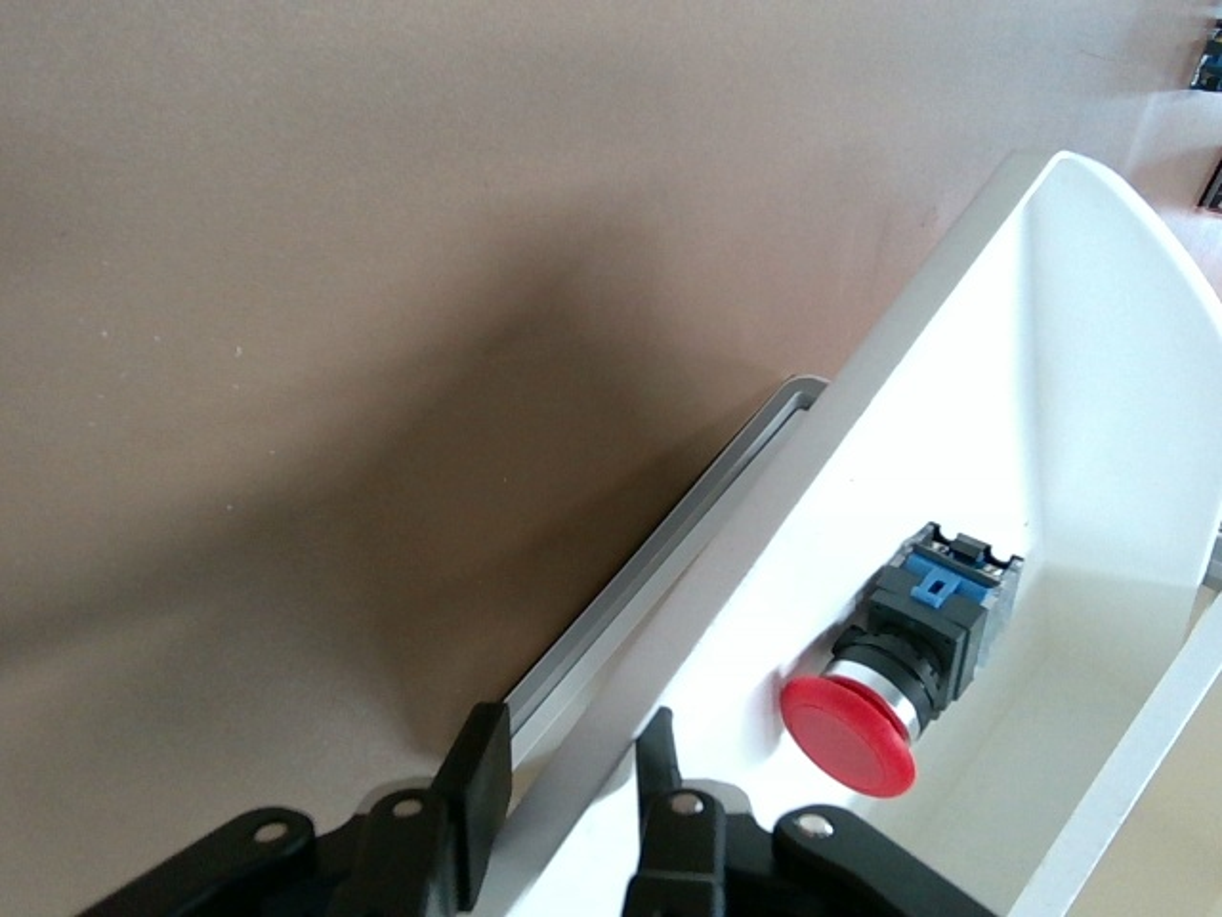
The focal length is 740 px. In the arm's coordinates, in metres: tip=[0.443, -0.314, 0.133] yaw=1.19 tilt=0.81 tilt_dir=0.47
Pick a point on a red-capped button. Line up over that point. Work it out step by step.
Red-capped button: at (837, 721)
Going straight down, the gripper lands at: (330, 471)
Offset right in the image ≈ 0.078 m
Offset up in the image ≈ -0.036 m
Image right, in the arm's axes = (cos(yaw), sin(yaw)) = (cos(1.19), sin(1.19)) = (0.372, 0.928)
Image up, in the arm's axes = (-sin(yaw), cos(yaw)) = (-0.928, 0.372)
Move = offset right × image right + offset up × image up = 0.078 × (0.372, 0.928) + (-0.036) × (-0.928, 0.372) = (0.062, 0.059) m
Target = tip + move = (0.443, -0.314) + (0.062, 0.059) = (0.505, -0.255) m
Length of the move = √(0.062² + 0.059²) = 0.086 m
Lined up before moving (within 0.02 m)? 0.086 ≥ 0.02, so no
